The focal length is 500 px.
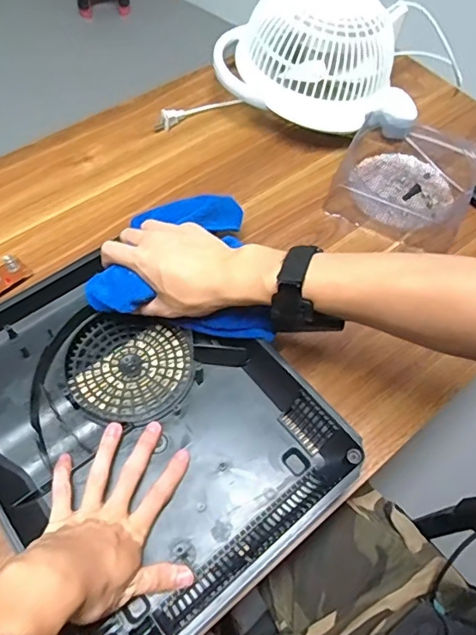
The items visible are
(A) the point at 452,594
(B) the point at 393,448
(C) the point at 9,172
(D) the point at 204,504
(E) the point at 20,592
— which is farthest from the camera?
(C) the point at 9,172

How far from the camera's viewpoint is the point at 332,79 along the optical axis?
65.0 centimetres

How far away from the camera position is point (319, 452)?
47.1 centimetres

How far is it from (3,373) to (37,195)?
26.5 centimetres

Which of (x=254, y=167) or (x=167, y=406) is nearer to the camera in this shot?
(x=167, y=406)

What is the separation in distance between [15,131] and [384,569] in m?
2.24

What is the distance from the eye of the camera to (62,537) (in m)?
0.38

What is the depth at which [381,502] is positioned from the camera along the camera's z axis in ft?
2.13

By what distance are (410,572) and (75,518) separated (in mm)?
388

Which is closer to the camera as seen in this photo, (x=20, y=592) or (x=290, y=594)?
(x=20, y=592)

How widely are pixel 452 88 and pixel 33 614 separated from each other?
2.835ft

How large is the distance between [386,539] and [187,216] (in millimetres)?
444

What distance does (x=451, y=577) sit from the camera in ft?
1.99

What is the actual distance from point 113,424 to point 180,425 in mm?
62

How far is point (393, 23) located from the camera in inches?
26.93

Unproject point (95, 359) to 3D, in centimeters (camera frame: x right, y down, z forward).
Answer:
(-14.5, 4.3, 51.4)

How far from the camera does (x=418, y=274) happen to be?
364 millimetres

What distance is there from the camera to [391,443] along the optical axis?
1.636 ft

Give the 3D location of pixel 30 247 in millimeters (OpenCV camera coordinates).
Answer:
(-246, -83, 601)

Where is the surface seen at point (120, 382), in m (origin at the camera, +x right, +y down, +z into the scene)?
(-0.116, 0.065, 0.501)

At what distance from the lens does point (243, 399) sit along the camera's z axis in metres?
0.49

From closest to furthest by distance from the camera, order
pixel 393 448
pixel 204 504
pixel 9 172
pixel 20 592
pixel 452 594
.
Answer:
pixel 20 592
pixel 204 504
pixel 393 448
pixel 452 594
pixel 9 172

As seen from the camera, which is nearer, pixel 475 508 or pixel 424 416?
pixel 424 416
